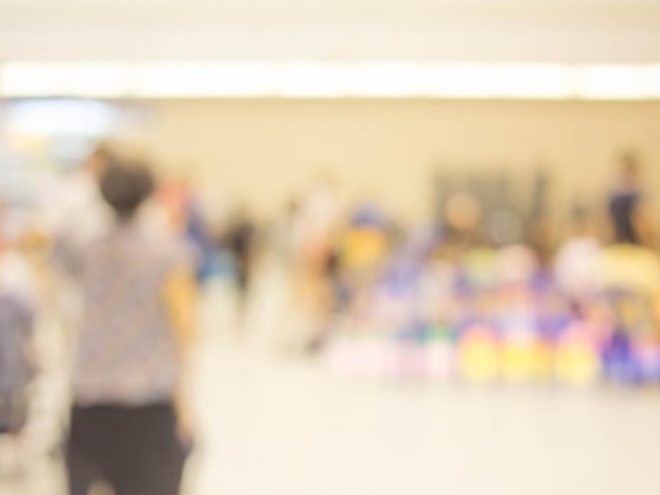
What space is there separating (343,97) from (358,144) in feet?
2.53

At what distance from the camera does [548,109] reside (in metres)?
15.1

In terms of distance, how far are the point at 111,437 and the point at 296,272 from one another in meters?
6.99

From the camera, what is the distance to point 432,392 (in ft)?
25.2

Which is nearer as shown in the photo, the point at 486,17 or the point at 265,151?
the point at 486,17

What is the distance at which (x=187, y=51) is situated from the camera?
5.72 m

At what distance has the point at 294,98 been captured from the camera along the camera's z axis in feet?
52.5

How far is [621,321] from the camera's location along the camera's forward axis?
25.7ft

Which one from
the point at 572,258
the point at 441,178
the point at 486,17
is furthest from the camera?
the point at 441,178

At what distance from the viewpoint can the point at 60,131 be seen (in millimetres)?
13638

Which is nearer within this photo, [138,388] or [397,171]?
[138,388]

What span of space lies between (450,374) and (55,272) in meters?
4.81

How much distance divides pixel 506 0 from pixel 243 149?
36.1ft

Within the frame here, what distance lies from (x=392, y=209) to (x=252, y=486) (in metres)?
10.5

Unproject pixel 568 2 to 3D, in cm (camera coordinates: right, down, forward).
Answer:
(122, -125, 530)

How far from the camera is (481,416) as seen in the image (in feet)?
22.6

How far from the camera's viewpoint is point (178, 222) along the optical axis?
9.79 m

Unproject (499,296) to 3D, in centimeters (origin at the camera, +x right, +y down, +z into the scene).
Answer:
(137, 40, 837)

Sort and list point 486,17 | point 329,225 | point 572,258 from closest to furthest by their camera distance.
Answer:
point 486,17 → point 572,258 → point 329,225

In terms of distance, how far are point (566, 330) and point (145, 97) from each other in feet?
32.5

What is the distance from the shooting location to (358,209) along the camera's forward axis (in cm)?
1151

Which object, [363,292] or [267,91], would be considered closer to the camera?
[363,292]

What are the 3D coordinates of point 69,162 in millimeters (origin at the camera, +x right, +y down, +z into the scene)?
(-3387, -1109, 13577)
